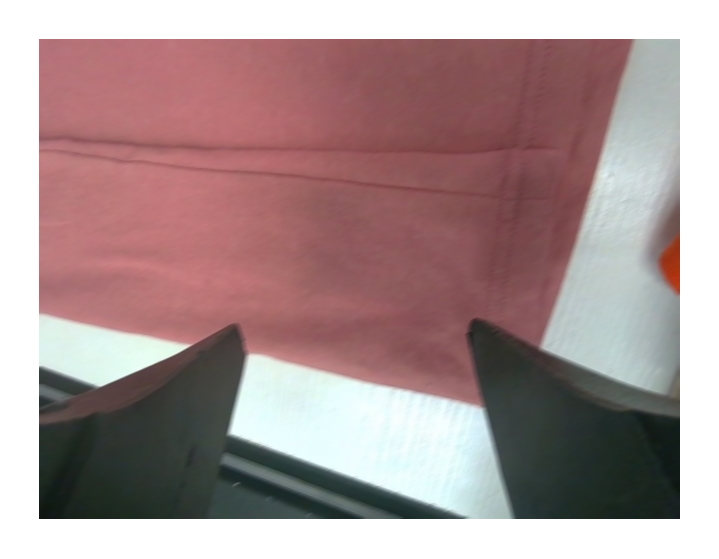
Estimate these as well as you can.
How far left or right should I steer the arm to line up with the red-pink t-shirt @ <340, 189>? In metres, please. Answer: Around 0.009 meters to the left.
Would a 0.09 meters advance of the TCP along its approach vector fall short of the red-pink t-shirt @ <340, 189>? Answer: No
